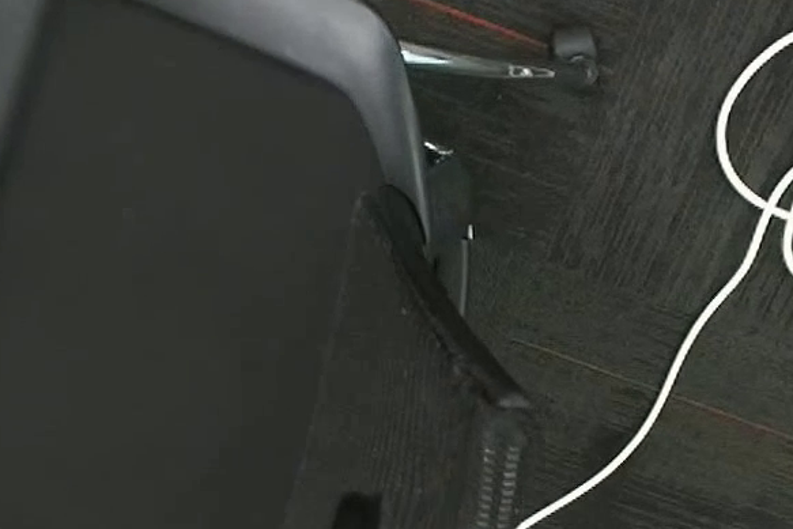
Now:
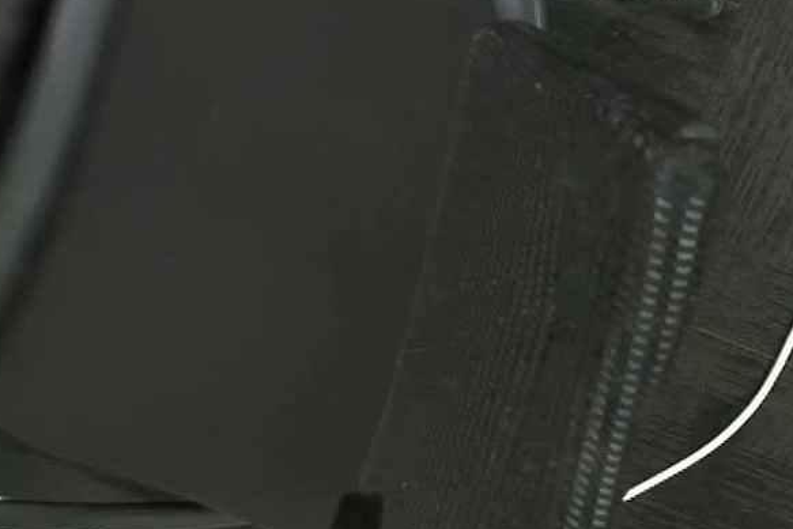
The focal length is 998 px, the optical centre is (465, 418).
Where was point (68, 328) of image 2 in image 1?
out of view
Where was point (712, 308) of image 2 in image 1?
[599, 345]
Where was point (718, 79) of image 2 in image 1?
[596, 137]
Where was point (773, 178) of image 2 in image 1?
[649, 227]
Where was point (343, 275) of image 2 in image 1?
[248, 353]
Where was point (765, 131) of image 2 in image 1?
[640, 184]
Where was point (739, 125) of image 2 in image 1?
[617, 179]
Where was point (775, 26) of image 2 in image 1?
[646, 89]
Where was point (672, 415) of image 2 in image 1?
[567, 444]
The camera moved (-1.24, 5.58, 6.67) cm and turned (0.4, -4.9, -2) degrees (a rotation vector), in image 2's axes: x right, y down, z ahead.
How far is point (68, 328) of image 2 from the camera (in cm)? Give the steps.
In image 1: out of view, so can't triangulate
Depth ~ 80.4 cm
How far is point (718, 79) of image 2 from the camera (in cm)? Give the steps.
In image 1: (596, 137)
Lens distortion: small
Without the rotation = (596, 137) rotated by (-0.4, 4.9, 2) degrees = (693, 147)
Shift in y = 147 - 79 = 68 px
Pixels from centre = 147 - 418 = -271 px
Depth = (focal length * move down - pixels from centre * move ahead) / shift = (998 * 5.58 - (-271) * 6.67) / 68 = (5568.84 - (-1807.57)) / 68 = 7376.41 / 68 = 108.5 cm
